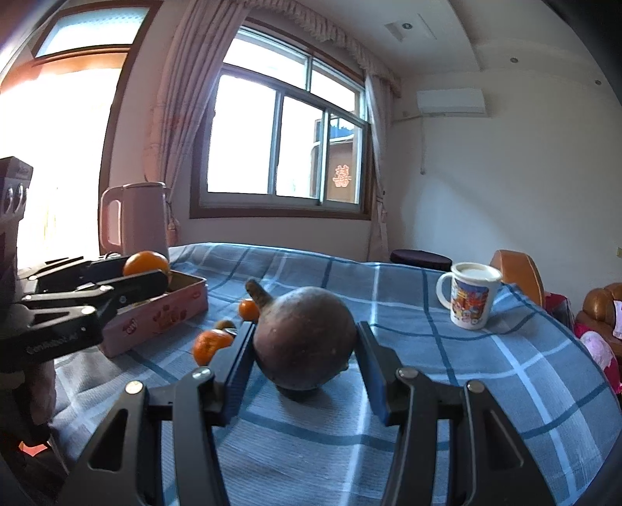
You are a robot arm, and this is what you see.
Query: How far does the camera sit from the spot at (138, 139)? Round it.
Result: 0.9 metres
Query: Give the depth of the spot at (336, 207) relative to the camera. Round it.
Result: 2.2 metres
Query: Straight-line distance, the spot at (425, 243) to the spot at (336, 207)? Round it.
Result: 1.1 metres
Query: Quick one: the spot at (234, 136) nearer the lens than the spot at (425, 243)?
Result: yes
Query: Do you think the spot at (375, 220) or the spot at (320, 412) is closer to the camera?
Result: the spot at (320, 412)
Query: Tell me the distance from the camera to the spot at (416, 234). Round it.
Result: 2.4 metres
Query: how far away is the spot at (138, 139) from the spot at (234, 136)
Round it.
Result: 0.7 metres
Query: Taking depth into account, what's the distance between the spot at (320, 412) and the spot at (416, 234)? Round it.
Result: 2.6 metres
